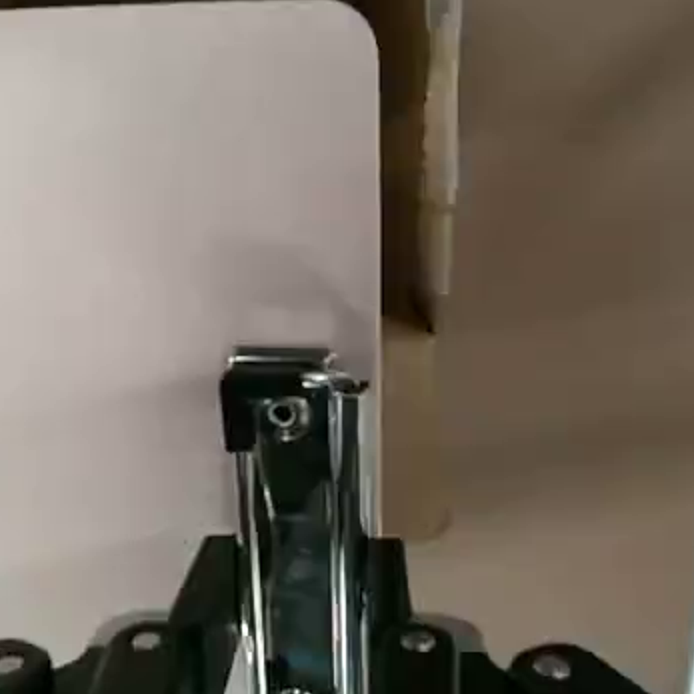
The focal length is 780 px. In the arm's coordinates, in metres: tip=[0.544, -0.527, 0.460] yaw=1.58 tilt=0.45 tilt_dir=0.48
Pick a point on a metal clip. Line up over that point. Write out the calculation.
Metal clip: pixel (289, 421)
Spot straight below the gripper: (306, 578)
Error right in the picture: about 0.000 m
Error up in the picture: about 0.029 m
Picture right, in the arm's axes = (cos(yaw), sin(yaw)) = (cos(1.58), sin(1.58)) = (-0.009, 1.000)
Picture up, in the arm's axes = (-sin(yaw), cos(yaw)) = (-1.000, -0.009)
Move = error right * picture right + error up * picture up = 0.000 * (-0.009, 1.000) + 0.029 * (-1.000, -0.009) = (-0.029, 0.000) m
New position = tip + move = (0.544, -0.527) + (-0.029, 0.000) = (0.515, -0.527) m
Length of the move = sqrt((-0.029)^2 + 0.000^2) = 0.029 m
Lined up before the move (within 0.02 m)? 0.029 >= 0.02, so no
